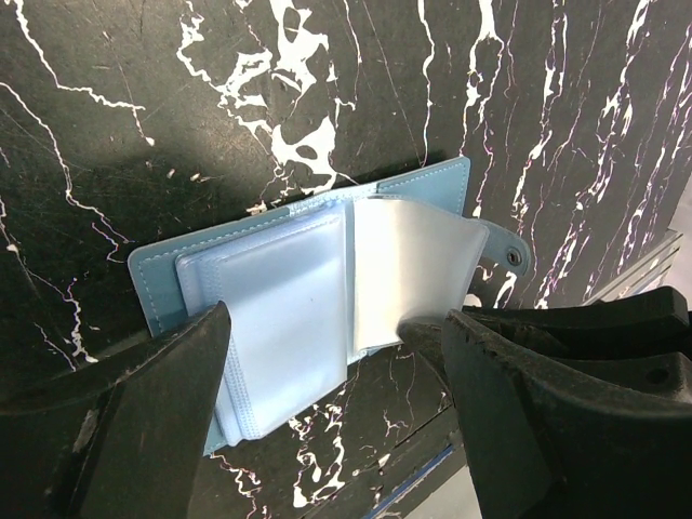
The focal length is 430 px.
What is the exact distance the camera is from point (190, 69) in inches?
4.84

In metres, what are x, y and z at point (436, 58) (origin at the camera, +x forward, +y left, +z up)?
(0.177, -0.041, 0.085)

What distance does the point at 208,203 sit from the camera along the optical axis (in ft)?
0.474

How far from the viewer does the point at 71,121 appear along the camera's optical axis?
0.365 feet

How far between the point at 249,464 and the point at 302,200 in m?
0.144

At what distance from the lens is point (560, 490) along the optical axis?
0.227 feet

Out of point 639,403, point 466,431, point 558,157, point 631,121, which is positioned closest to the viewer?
point 639,403

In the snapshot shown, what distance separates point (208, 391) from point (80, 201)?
6.7 cm

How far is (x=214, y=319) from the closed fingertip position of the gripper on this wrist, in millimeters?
40

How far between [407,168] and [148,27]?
0.388 feet

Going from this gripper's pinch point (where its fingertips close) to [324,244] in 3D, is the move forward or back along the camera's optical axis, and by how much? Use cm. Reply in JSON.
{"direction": "forward", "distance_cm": 1.9}

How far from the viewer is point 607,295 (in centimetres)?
48.4

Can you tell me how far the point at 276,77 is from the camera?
13.9 cm

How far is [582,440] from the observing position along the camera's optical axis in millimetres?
63

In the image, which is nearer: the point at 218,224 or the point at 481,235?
the point at 218,224

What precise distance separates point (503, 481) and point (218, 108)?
0.421 feet

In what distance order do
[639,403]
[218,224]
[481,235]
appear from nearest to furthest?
1. [639,403]
2. [218,224]
3. [481,235]

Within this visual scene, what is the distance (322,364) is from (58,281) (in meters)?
0.111

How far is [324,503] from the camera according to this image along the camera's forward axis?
0.952 feet

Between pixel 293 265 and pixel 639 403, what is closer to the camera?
pixel 639 403

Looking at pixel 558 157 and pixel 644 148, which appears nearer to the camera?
pixel 558 157

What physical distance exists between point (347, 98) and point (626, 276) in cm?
48.1

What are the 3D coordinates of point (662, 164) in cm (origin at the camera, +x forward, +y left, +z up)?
(40.2, -31.1, 9.4)

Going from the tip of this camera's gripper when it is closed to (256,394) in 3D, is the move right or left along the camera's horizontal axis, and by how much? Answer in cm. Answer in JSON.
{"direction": "left", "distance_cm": 3.2}

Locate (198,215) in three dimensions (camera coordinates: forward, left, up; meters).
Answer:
(0.144, 0.048, 0.016)

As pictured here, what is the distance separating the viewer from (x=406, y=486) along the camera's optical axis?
0.364m

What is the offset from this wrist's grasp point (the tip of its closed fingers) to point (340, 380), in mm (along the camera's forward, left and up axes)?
(61, -3, -39)
